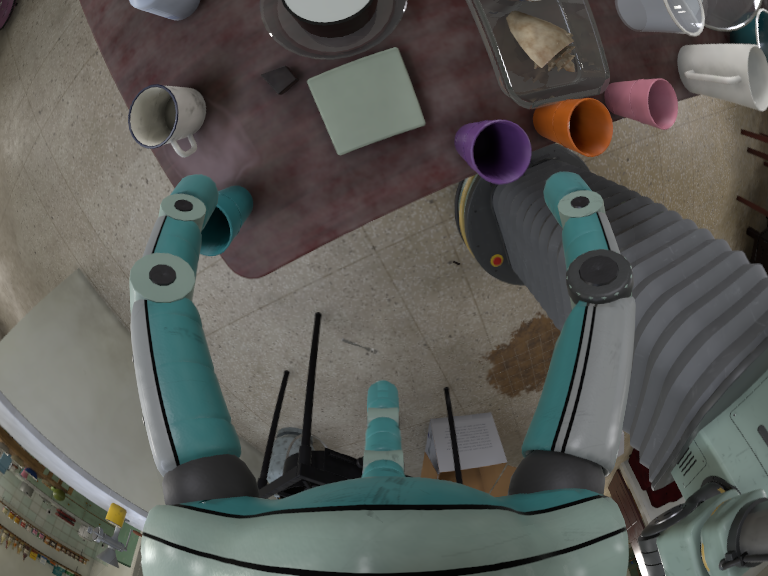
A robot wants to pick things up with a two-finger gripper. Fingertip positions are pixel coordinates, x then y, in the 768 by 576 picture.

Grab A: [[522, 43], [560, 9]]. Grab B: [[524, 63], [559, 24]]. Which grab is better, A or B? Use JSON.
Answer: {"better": "B", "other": "slips"}

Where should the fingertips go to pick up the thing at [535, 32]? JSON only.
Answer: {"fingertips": [[521, 60], [561, 25]]}

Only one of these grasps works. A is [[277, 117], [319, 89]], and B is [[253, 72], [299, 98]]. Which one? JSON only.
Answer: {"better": "B", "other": "misses"}

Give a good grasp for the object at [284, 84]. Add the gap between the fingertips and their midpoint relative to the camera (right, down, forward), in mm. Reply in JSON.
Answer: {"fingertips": [[262, 66], [300, 91]], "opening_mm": 69, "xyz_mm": [-138, -281, 353]}

